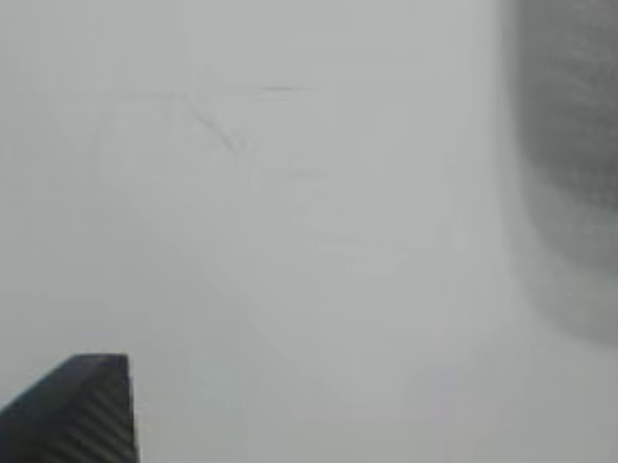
I'm wondering how far the surface at (349, 321) is from the surface at (345, 36).

Approx. 14.1cm.

What's the difference between how far the surface at (345, 36) is and how far the surface at (25, 297) is from the camera?

Approx. 7.2cm.

camera distance: the surface at (616, 66) less than the surface at (235, 339)? (yes/no)

No.

Please report the distance between the lens and the surface at (253, 222).

Approx. 42.5cm.

What's the distance from my viewpoint to the surface at (511, 321)?

Approx. 39.8cm.

